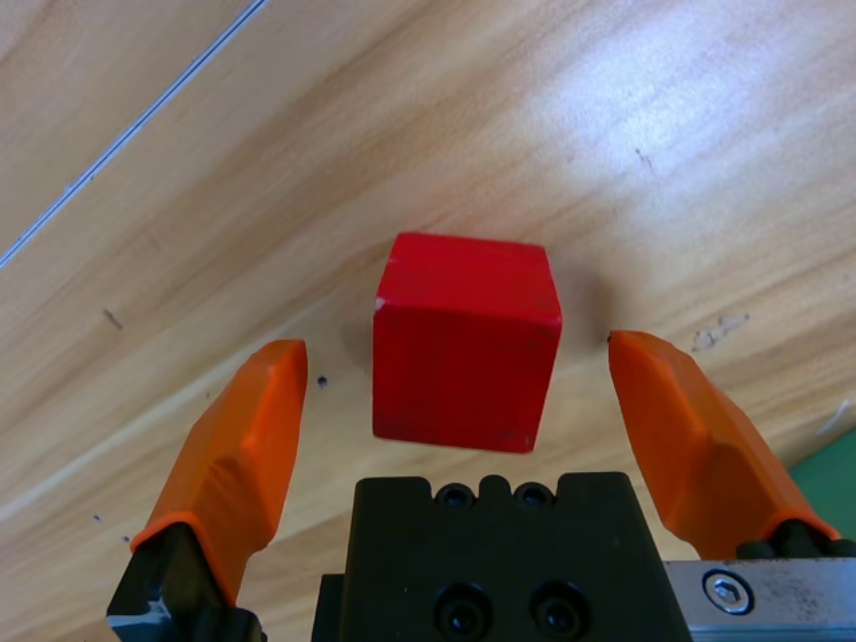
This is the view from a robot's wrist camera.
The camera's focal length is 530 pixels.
Prompt: Check whether the width of the red cube seen at (466, 343) is under 28 mm.
Response: no

Prompt: I need the actual distance from the green cube seen at (832, 471) to the red cube seen at (466, 343), not the on-screen one.
Response: 137 mm

Prompt: Let me know the depth of the green cube seen at (832, 471).
Response: 164 mm

